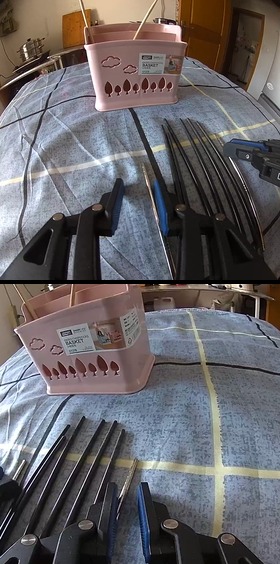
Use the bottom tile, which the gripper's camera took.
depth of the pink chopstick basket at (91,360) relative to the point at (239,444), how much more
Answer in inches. 2.2 inches
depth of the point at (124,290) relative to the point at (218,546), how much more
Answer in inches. 3.9 inches
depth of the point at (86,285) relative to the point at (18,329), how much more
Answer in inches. 1.2 inches
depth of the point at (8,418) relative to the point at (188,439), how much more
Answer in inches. 2.7 inches
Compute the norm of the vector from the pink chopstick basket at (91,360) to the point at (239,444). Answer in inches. 6.6 inches
